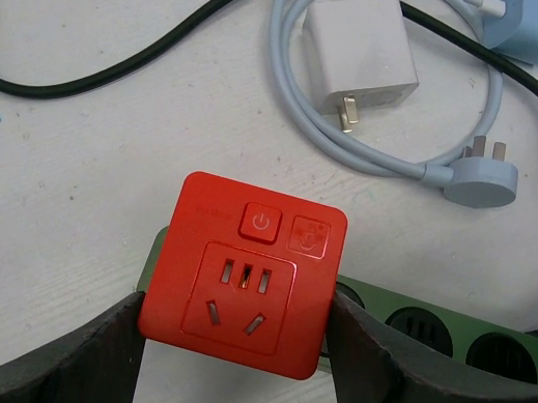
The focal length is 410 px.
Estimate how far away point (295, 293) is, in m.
0.131
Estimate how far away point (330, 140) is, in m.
0.235
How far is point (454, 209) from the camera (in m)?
0.242
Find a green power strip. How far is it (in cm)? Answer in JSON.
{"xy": [491, 347], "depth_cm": 19.4}
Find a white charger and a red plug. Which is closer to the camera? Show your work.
White charger: at (358, 52), depth ≈ 22.3 cm
Red plug: at (243, 285), depth ≈ 13.2 cm
Depths: 13.2 < 22.3
Answer: red plug
